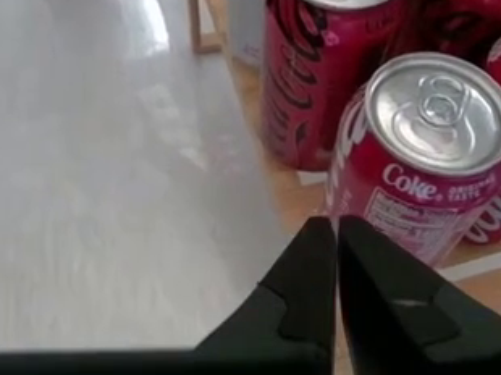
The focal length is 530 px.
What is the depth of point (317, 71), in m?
0.23
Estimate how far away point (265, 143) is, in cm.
31.6
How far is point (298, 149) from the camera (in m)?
0.29
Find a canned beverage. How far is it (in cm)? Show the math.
Location: (425, 133)
Edge pixels: (343, 115), (500, 187)
Size in the image = √((500 − 343)² + (187 − 115)²) = 173 px
Physical size ≈ 6.1 cm
Distance from the camera = focal length × physical size / size in the image = 530 × 6.1 / 173 = 18.7 cm
